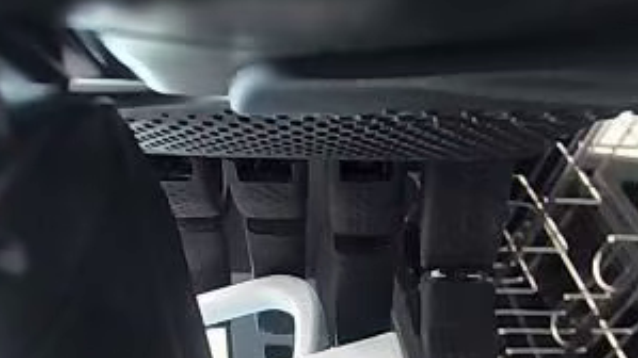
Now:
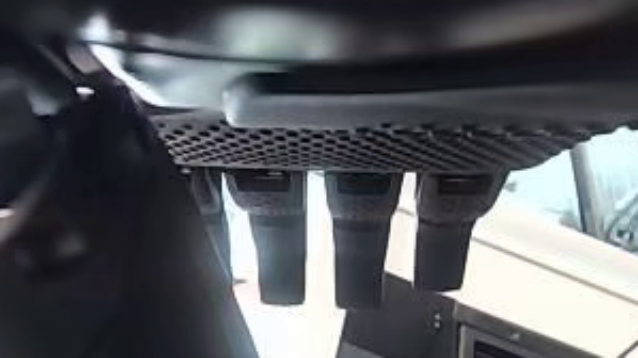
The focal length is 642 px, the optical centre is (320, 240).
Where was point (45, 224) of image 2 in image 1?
on the gripper
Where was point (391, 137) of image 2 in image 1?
on the gripper
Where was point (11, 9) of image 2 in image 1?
on the gripper
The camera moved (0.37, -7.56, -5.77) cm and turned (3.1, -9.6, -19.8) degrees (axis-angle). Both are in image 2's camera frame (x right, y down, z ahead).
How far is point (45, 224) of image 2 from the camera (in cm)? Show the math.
Match in image 1: it moves with the camera, so can't triangulate
Depth by eye ≈ 4.8 cm
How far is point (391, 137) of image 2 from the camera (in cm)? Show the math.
Match in image 1: it moves with the camera, so can't triangulate
Depth by eye ≈ 8.1 cm
